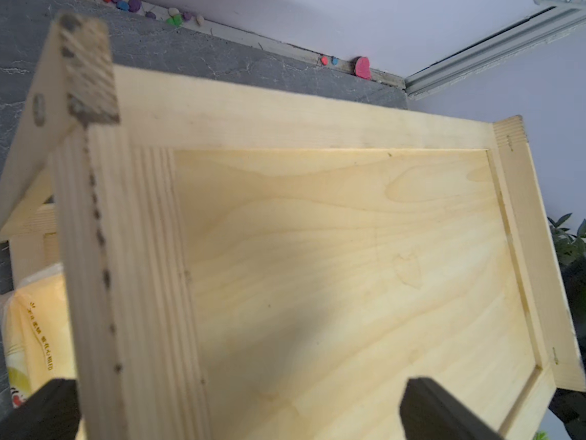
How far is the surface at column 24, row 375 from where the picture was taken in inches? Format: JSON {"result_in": 6.7}
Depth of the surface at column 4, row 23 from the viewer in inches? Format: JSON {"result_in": 8.7}
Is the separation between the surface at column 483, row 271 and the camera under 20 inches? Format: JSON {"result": true}
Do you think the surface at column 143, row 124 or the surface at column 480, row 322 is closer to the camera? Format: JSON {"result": "surface at column 143, row 124"}
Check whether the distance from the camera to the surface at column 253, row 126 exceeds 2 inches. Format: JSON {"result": true}
